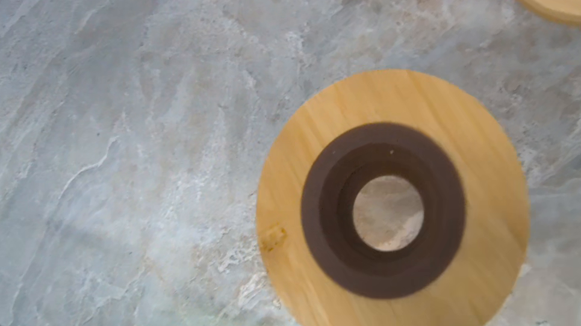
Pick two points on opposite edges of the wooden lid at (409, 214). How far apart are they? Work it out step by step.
Real size ~ 9.8 cm
Edge pixels: (257, 222), (528, 209)
Size in pixels = sqrt((528 - 257)**2 + (222 - 209)**2) = 271 px
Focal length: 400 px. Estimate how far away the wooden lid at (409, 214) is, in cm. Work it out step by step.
Distance = focal length * real size / size in pixels = 400 * 9.8 / 271 = 14.5 cm
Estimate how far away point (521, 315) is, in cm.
21.8
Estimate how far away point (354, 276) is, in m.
0.147
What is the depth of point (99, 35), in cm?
34.1
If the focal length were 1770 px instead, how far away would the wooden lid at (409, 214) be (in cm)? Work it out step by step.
Distance = focal length * real size / size in pixels = 1770 * 9.8 / 271 = 64.0 cm
